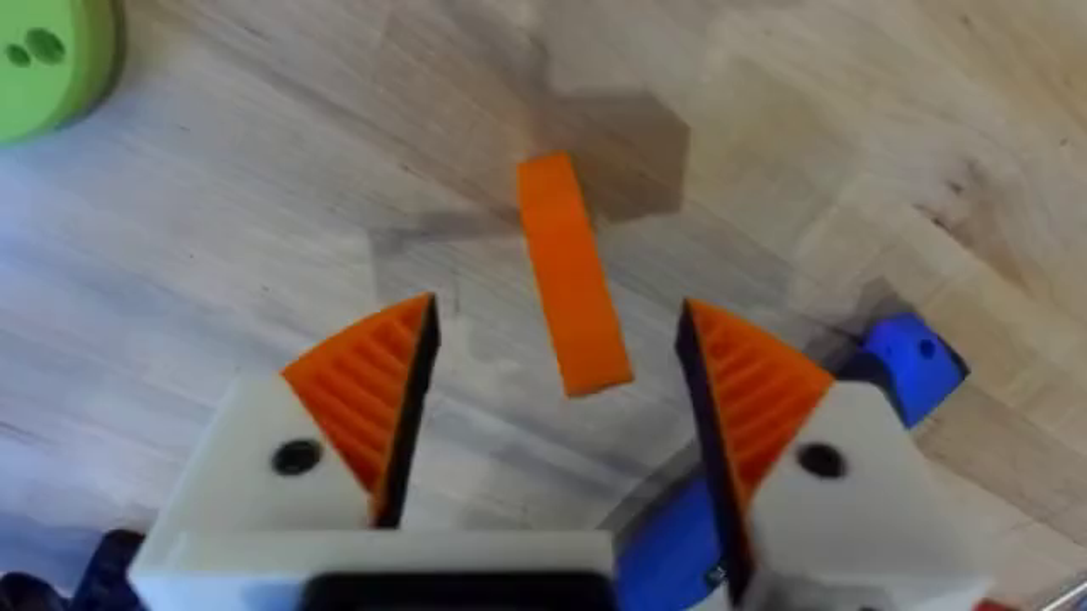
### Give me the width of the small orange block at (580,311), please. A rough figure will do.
2 cm

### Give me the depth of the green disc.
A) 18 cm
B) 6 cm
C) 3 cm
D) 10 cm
A

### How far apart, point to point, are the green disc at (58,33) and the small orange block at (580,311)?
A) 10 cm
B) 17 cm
B

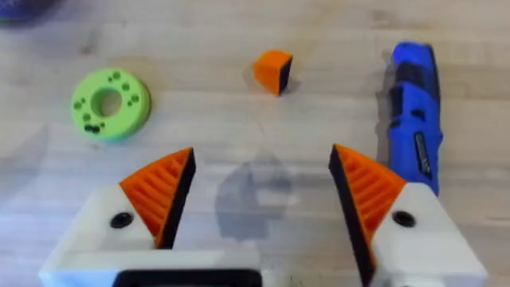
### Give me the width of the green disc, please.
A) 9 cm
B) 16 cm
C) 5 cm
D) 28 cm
A

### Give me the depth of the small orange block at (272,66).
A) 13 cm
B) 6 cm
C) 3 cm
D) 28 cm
D

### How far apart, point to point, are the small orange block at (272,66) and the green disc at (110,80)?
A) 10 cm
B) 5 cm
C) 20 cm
C

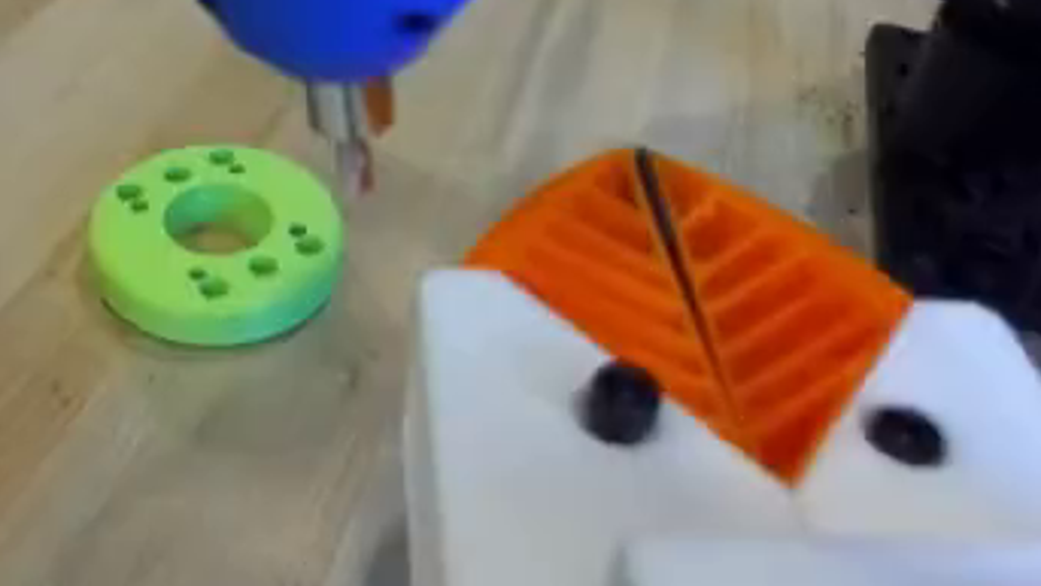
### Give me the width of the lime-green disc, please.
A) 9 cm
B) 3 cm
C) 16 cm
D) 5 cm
A

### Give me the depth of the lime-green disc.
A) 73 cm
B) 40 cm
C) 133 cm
B

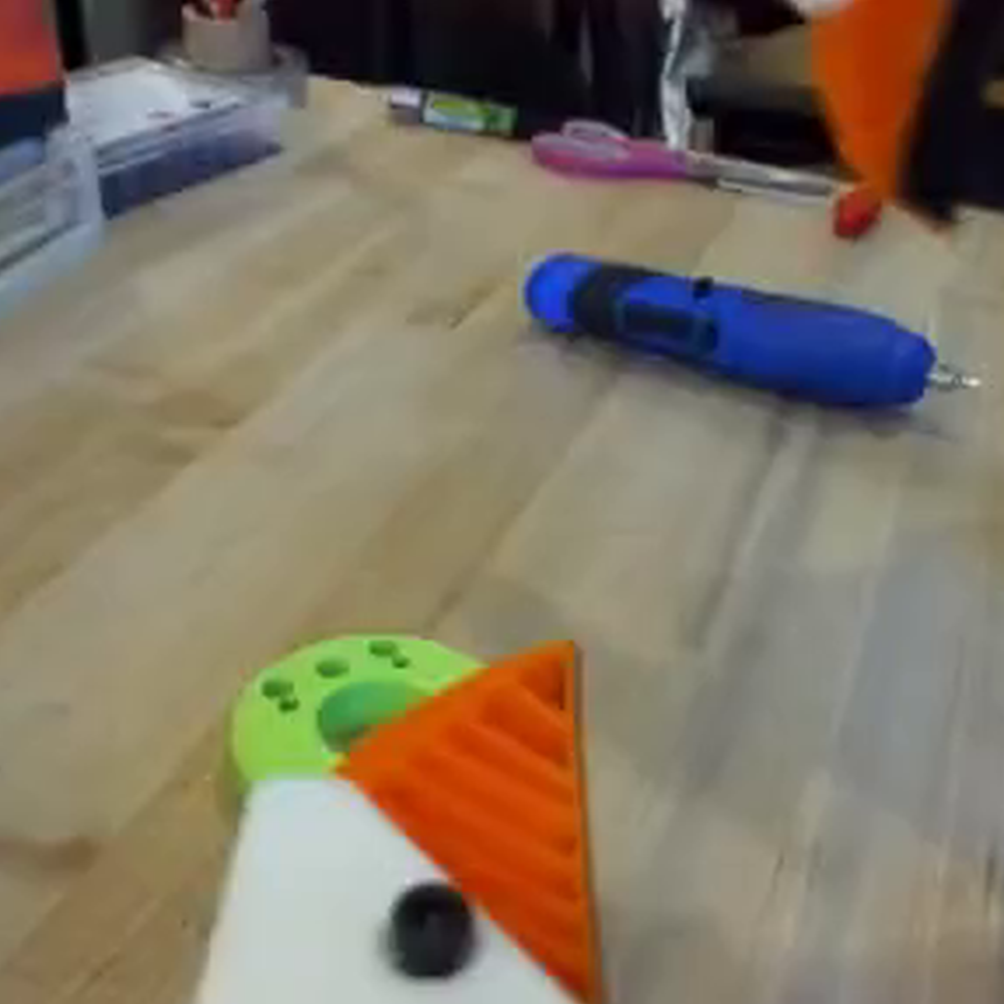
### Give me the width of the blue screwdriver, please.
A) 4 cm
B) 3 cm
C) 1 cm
A

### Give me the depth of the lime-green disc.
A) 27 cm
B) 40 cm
B

